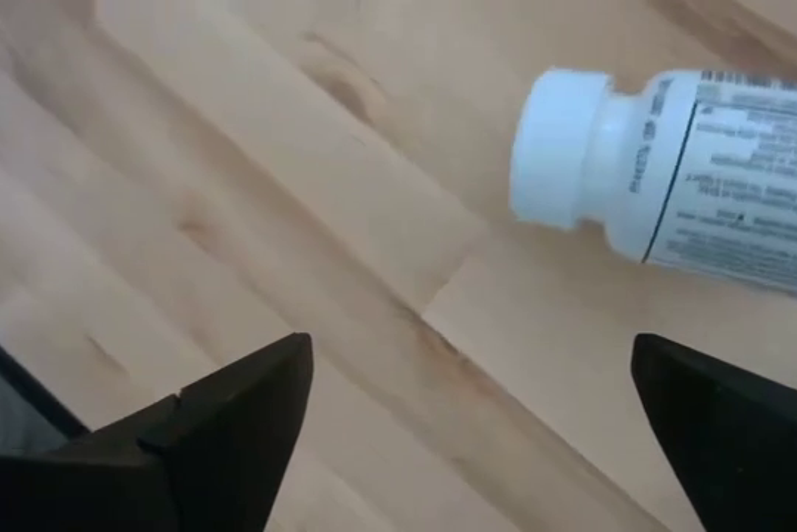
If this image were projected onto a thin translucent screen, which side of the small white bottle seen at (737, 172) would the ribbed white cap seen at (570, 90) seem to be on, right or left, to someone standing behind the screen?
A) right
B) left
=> A
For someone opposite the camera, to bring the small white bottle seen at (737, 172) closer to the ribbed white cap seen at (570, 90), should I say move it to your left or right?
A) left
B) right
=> B
